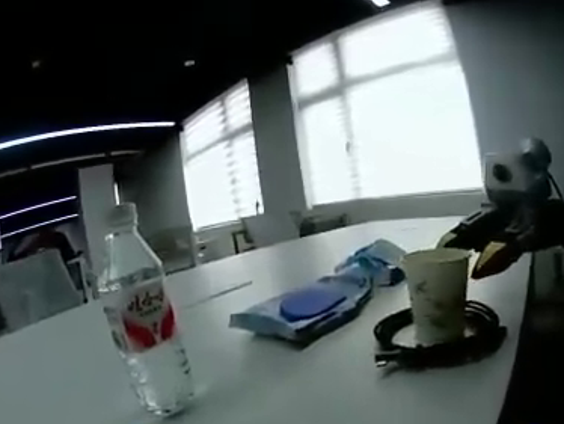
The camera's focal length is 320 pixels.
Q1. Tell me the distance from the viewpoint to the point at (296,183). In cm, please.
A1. Looks like 337 cm.

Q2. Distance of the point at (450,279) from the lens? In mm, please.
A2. Its depth is about 249 mm.

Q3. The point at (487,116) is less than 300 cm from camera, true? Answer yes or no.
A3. yes

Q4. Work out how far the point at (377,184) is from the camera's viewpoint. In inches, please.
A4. Looks like 110 in.

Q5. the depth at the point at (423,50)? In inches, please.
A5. 92 in or so.

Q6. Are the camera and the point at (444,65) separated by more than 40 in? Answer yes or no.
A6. yes

